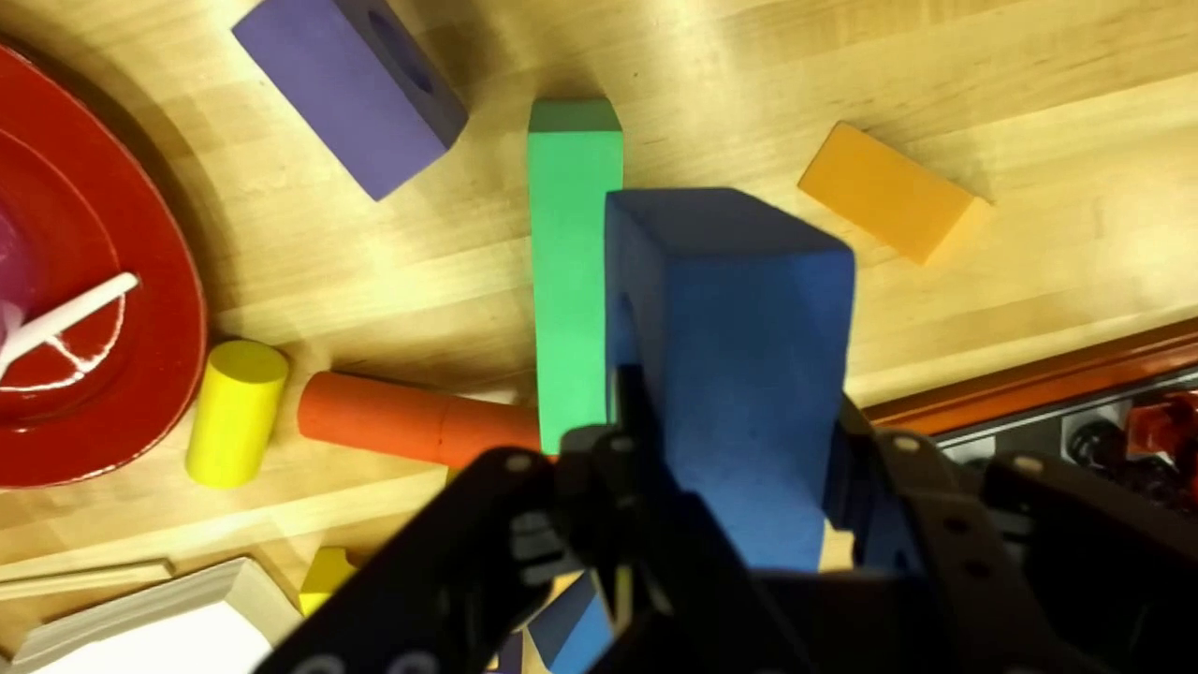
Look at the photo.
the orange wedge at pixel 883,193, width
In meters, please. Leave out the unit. 0.038
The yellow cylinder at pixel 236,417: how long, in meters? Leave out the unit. 0.082
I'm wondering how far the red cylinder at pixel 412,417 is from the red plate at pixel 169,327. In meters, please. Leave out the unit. 0.129
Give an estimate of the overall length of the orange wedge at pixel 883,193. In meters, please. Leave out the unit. 0.082
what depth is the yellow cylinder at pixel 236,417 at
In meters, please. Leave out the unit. 0.353
